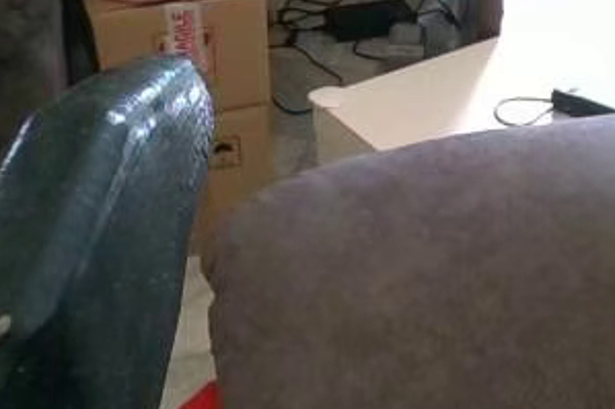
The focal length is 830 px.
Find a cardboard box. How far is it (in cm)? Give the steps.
Position in the image: (219, 27)
Edges: (98, 60), (266, 39)
Apparent span = √((266 - 98)² + (60 - 39)²) = 169 px
Real span ≈ 21.8 cm
Depth = focal length · real span / apparent span = 830 · 21.8 / 169 = 107.1 cm
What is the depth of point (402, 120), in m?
0.944
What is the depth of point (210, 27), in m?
1.082
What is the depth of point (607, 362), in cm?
41.0
